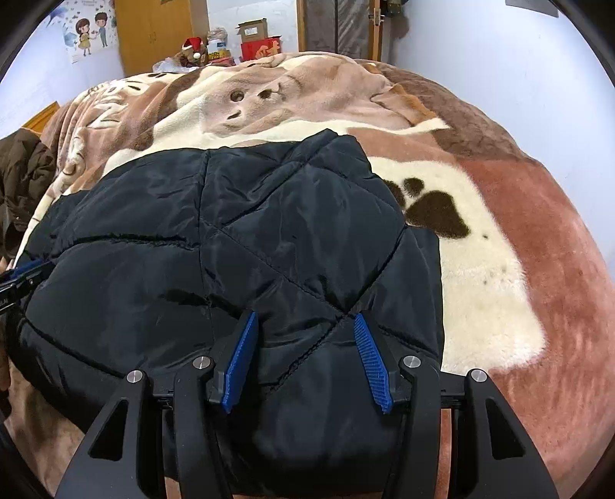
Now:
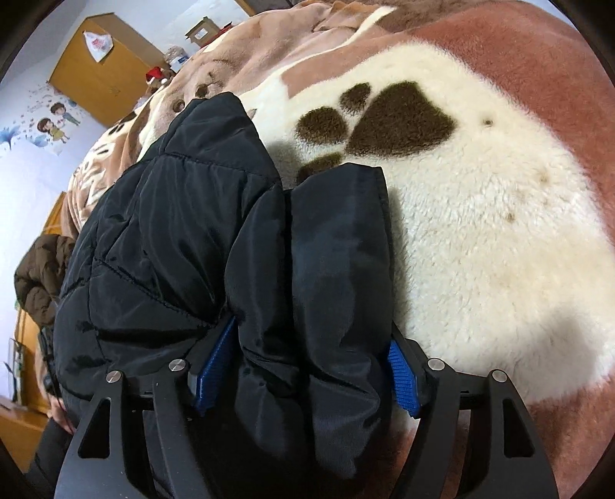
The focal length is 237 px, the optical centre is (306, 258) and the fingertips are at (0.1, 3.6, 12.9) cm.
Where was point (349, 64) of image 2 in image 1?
[409, 156]
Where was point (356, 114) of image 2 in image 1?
[412, 198]
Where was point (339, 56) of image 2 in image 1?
[403, 145]
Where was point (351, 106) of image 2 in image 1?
[411, 191]
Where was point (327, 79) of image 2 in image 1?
[392, 159]
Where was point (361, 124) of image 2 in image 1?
[415, 206]
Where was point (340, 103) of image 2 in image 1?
[404, 185]
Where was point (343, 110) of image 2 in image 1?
[404, 191]
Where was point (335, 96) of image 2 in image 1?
[400, 177]
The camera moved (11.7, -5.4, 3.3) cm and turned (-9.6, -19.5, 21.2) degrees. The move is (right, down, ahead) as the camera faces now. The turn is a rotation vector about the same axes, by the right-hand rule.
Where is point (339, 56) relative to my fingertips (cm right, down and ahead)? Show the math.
In image 1: (403, 145)
Lens distortion: noticeable, but triangulation still works here
Corrected for the turn = (403, 145) rotated by (9.6, 19.5, -21.2) degrees = (458, 3)
Shift in x = 458 - 339 = 119 px
Pixels from centre = 458 - 306 = 152 px
Depth = (focal length * move right - pixels from centre * move ahead) / shift = (237 * 11.7 - 152 * 3.3) / 119 = (2772.9 - 501.6) / 119 = 2271.3 / 119 = 19.1 cm
Right of the camera ~ 3.8 cm
Down from the camera ~ -22.7 cm
From the fingertips = (right, down, depth) - fingertips = (3.8, -22.7, 19.1) - (0.1, 3.6, 12.9) = (3.7, -26.3, 6.2) cm
Between the fingers? no
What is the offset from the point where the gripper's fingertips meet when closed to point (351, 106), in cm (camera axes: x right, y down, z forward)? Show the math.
In image 1: (411, 191)
Lens distortion: noticeable, but triangulation still works here
Corrected for the turn = (411, 191) rotated by (9.6, 19.5, -21.2) degrees = (489, 59)
Shift in x = 489 - 351 = 138 px
Pixels from centre = 489 - 306 = 183 px
Depth = (focal length * move right - pixels from centre * move ahead) / shift = (237 * 11.7 - 183 * 3.3) / 138 = (2772.9 - 603.9) / 138 = 2169 / 138 = 15.7 cm
Right of the camera ~ 3.6 cm
Down from the camera ~ -12.0 cm
From the fingertips = (right, down, depth) - fingertips = (3.6, -12.0, 15.7) - (0.1, 3.6, 12.9) = (3.5, -15.6, 2.8) cm
Between the fingers? no
